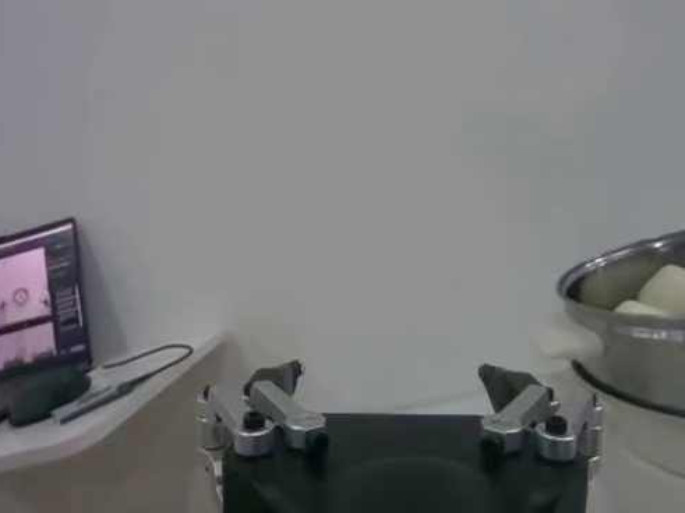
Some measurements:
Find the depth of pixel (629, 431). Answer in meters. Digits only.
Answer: 0.354
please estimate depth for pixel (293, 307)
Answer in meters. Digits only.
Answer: 0.775
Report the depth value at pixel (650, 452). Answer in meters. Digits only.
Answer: 0.344
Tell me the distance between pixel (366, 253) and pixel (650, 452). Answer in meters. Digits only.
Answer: 0.477
